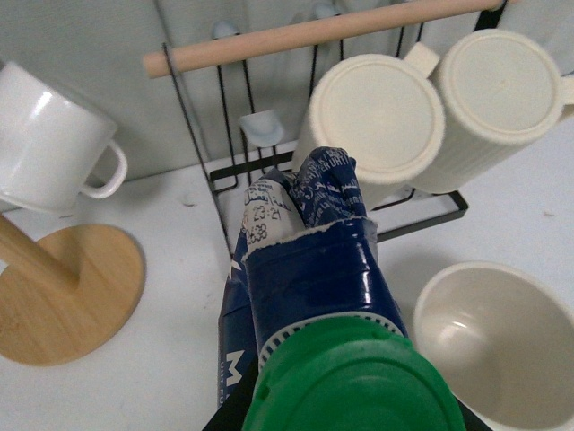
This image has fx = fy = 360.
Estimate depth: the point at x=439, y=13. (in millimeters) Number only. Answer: 234
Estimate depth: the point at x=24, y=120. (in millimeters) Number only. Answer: 197
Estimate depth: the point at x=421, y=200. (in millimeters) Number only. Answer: 350
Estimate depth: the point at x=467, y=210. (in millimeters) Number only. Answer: 351
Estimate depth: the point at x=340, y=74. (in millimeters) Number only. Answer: 194
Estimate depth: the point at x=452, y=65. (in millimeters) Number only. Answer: 207
